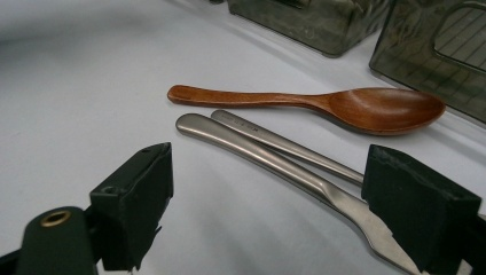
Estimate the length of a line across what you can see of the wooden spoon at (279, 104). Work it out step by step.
Physical span ≈ 17.9 cm
Opposite edges: (167, 97), (439, 115)
Span in pixels = √((439 - 167)² + (115 - 97)²) = 273 px
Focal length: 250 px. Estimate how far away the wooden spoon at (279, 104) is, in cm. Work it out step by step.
Distance = focal length × physical span / span in pixels = 250 × 17.9 / 273 = 16.4 cm
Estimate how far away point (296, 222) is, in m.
0.127
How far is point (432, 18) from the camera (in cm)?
14.8
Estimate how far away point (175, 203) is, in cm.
13.8
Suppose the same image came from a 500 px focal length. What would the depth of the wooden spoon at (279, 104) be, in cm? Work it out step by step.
Distance = focal length × physical span / span in pixels = 500 × 17.9 / 273 = 32.8 cm
